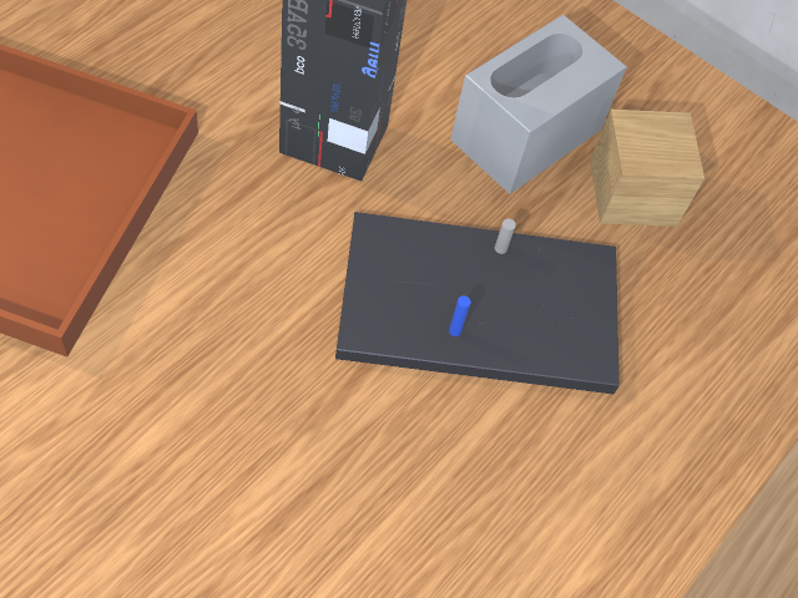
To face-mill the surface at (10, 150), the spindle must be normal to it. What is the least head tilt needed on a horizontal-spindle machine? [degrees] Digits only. 90
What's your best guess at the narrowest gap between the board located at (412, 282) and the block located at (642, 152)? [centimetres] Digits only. 2.1
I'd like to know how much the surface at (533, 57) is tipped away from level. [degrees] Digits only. 90
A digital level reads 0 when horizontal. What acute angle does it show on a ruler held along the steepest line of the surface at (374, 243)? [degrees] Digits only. 0
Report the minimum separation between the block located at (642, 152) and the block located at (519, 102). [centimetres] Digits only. 1.2
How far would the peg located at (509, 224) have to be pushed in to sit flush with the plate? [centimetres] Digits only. 2.3
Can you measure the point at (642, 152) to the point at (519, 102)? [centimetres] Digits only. 7.2
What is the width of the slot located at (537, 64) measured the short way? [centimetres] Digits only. 2.3
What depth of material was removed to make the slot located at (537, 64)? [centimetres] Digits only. 3.2
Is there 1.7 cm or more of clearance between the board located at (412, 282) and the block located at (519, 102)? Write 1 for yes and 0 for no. 1
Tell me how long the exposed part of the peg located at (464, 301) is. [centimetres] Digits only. 3.0
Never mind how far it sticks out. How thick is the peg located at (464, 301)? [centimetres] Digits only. 0.6
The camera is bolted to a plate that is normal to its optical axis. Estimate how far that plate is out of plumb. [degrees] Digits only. 58
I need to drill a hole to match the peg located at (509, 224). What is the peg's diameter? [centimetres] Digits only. 0.7
